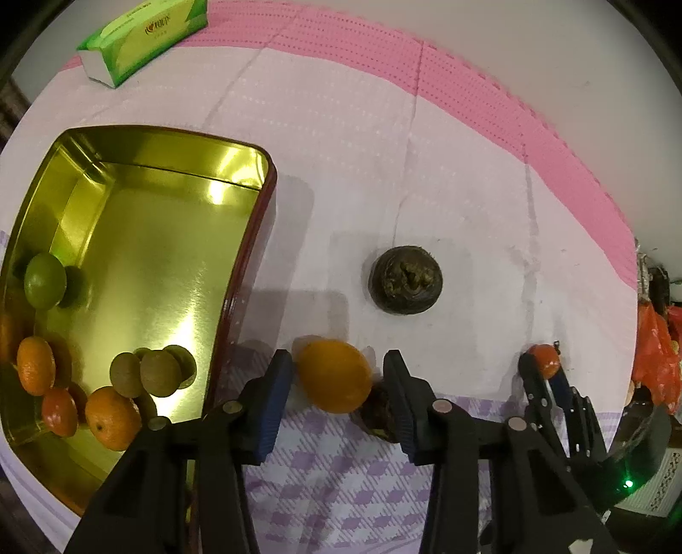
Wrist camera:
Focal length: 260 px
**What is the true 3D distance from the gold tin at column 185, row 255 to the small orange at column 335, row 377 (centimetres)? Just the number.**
10.8

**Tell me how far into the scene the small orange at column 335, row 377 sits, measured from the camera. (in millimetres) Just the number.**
118

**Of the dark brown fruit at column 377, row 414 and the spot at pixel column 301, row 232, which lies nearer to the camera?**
dark brown fruit at column 377, row 414

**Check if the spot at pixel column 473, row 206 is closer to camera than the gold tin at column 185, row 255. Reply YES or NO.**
NO.

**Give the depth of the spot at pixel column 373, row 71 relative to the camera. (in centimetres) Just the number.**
18.5

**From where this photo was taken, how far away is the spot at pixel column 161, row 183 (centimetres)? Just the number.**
13.2

